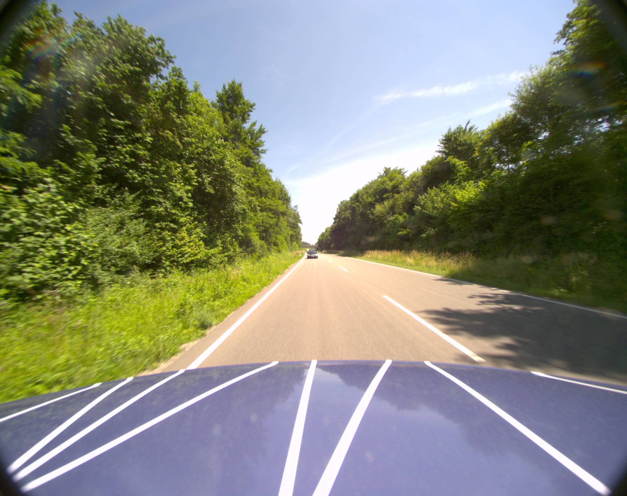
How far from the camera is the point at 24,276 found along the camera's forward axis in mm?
4736

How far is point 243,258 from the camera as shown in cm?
1999

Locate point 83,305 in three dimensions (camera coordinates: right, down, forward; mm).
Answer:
(-6100, 1448, 5818)

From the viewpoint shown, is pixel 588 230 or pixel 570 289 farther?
pixel 588 230

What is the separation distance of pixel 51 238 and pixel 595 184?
72.6ft

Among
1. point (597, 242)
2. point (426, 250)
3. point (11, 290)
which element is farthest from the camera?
point (426, 250)

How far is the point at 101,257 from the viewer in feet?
21.7

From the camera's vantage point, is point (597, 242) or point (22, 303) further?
point (597, 242)

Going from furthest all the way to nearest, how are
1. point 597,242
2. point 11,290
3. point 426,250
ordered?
point 426,250
point 597,242
point 11,290

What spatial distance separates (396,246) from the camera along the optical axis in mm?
28361

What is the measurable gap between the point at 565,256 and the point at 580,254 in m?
0.54

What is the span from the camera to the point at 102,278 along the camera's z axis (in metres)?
6.20

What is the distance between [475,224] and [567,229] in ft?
21.1

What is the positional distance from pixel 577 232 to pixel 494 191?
4.69 m

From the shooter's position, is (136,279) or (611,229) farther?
(611,229)

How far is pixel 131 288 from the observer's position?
24.7ft

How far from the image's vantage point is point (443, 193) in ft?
71.2

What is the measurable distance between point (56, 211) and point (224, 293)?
4613 mm

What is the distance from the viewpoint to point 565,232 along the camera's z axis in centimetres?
1014

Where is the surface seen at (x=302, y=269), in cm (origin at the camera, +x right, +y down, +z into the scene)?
(-99, 154, 1757)

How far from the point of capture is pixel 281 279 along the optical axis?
12328 millimetres

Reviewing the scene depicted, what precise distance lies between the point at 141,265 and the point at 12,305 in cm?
376

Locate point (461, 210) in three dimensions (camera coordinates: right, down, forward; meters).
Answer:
(10.77, -2.93, 16.19)
